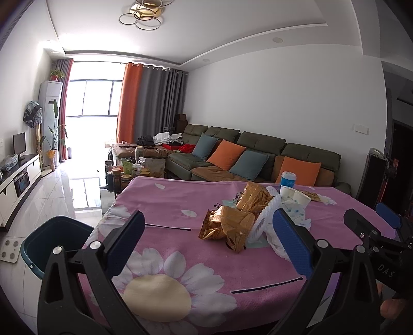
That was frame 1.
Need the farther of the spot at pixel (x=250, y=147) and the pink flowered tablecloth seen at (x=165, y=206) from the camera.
the spot at pixel (x=250, y=147)
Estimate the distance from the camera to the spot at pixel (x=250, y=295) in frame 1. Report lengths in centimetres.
~14.8 centimeters
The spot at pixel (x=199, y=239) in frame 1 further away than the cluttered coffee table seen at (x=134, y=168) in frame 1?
no
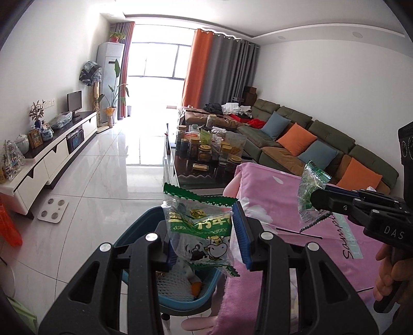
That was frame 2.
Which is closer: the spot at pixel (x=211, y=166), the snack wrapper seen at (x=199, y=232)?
the snack wrapper seen at (x=199, y=232)
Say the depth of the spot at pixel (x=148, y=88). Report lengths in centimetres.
~383.8 centimeters
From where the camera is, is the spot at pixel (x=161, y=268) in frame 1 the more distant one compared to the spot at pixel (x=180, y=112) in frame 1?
no
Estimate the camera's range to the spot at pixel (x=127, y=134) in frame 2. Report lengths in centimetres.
~247.9 centimeters
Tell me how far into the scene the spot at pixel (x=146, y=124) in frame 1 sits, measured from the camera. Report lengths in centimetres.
~355.2 centimeters
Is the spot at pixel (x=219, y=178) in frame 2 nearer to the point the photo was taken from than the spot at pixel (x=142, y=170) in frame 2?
yes
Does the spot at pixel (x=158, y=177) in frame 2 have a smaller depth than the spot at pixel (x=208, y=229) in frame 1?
no
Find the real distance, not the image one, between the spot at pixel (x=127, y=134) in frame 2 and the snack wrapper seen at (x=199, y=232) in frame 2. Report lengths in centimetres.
~283.7 centimeters
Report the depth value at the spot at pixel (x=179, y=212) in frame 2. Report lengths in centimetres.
~9.3 centimeters
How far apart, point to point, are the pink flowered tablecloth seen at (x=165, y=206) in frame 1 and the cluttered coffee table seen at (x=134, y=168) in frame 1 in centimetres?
~98.3 centimeters
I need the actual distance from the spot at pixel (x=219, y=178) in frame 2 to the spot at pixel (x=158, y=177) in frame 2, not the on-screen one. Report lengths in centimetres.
~83.9 centimeters
